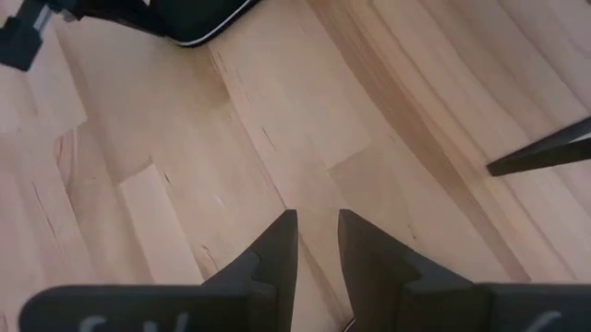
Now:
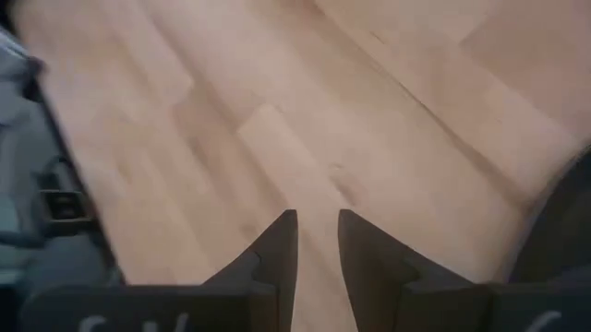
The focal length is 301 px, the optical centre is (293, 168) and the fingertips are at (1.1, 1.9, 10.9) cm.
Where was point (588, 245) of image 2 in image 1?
out of view
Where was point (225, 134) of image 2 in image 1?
[107, 183]
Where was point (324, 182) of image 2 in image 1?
[188, 258]
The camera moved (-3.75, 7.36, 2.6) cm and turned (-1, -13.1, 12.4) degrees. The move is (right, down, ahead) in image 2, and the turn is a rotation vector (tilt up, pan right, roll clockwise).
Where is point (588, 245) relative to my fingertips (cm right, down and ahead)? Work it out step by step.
In image 1: out of view, so can't triangulate
Depth by eye ≈ 16.3 cm
Right of the camera ≈ 16.2 cm
Down from the camera ≈ 4.2 cm
Offset = (right, down, depth) − fingertips = (16.2, 4.2, 16.3) − (1.1, 1.9, 10.9) = (15.1, 2.3, 5.4) cm
Between the fingers? no
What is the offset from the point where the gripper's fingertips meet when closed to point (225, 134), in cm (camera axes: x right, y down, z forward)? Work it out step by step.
In image 1: (107, 183)
Lens distortion: small
Corrected for the turn = (107, 183) rotated by (1, 13.1, -12.4) degrees = (197, 205)
Shift in y = 205 − 134 = 71 px
Pixels from centre = 205 − 168 = 37 px
Depth = (focal length × move down − pixels from centre × move ahead) ÷ shift = (301 × 7.36 − 37 × 2.6) ÷ 71 = (2215.36 − 96.2) ÷ 71 = 2119.16 ÷ 71 = 29.8 cm
Right of the camera = (x − centre x) × depth ÷ focal length = (225 − 293) × 29.8 ÷ 301 = -6.7 cm
Down from the camera = (y − centre y) × depth ÷ focal length = (134 − 168) × 29.8 ÷ 301 = -3.4 cm
Offset = (right, down, depth) − fingertips = (-6.7, -3.4, 29.8) − (1.1, 1.9, 10.9) = (-7.8, -5.3, 18.9) cm
Between the fingers? no
